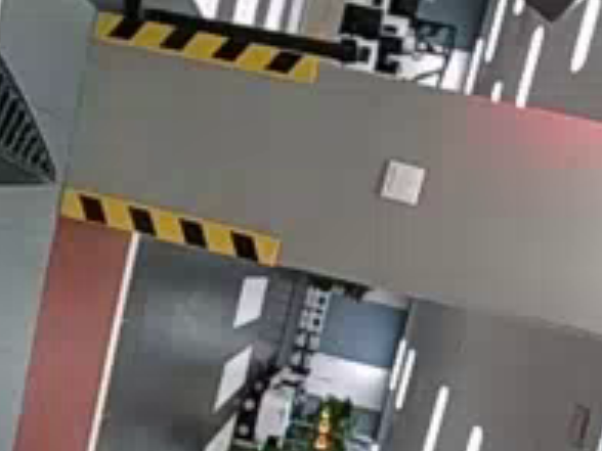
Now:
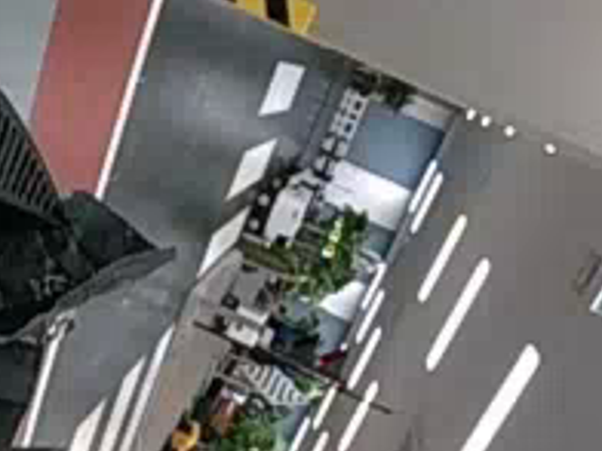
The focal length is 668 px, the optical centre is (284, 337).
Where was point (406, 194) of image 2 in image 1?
[384, 374]
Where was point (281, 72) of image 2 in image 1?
[247, 285]
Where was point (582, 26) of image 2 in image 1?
[515, 219]
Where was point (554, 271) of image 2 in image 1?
[546, 428]
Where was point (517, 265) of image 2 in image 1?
[510, 426]
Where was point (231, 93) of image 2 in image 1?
[206, 313]
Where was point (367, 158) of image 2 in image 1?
[339, 346]
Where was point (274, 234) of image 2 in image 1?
[265, 436]
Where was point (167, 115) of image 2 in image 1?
[150, 345]
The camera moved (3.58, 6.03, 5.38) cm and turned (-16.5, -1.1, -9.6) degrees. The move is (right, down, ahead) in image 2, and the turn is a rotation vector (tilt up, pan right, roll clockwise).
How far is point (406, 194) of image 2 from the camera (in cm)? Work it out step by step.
Same point in image 1: (384, 374)
Lens distortion: small
With the camera's turn undone = (384, 374) rotated by (16.5, 1.1, 9.6) degrees = (408, 197)
Shift in y = 197 - 194 = 3 px, too small to triangulate
Depth by eye: about 824.1 cm
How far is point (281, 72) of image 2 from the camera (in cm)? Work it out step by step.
Same point in image 1: (247, 285)
Lens distortion: small
With the camera's turn undone = (247, 285) rotated by (16.5, 1.1, 9.6) degrees = (285, 77)
Shift in y = 77 - 72 = 5 px, too small to triangulate
Depth by eye: about 514.2 cm
